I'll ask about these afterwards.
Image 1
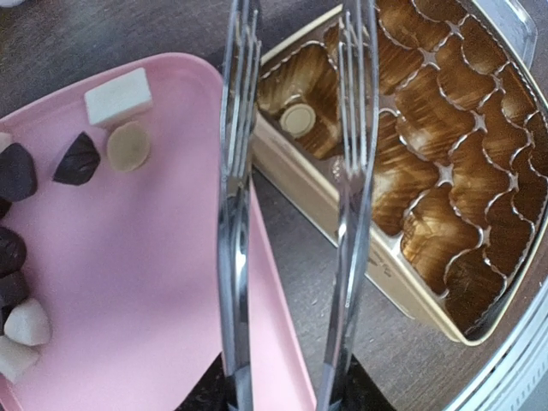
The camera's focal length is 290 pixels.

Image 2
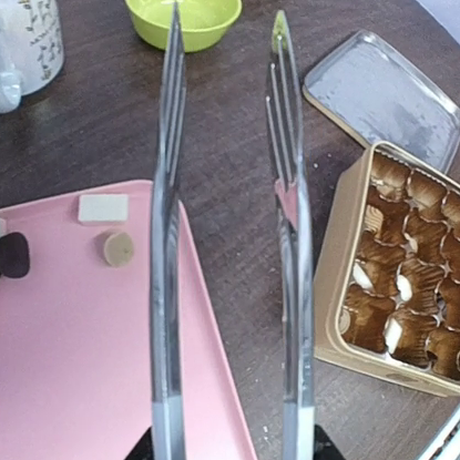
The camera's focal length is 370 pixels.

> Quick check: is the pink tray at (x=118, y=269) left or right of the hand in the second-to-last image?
left
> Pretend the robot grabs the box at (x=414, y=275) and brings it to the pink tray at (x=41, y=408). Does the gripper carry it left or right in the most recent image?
left
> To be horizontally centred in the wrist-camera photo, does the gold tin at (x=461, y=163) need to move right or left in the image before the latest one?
left
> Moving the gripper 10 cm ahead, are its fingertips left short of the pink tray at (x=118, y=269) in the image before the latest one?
no
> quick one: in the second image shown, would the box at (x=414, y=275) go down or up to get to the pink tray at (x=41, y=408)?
down
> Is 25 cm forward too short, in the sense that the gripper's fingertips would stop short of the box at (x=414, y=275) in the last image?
no
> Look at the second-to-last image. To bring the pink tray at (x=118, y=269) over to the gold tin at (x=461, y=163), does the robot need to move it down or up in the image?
up
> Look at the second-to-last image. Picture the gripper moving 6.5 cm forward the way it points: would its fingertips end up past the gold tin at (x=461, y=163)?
no
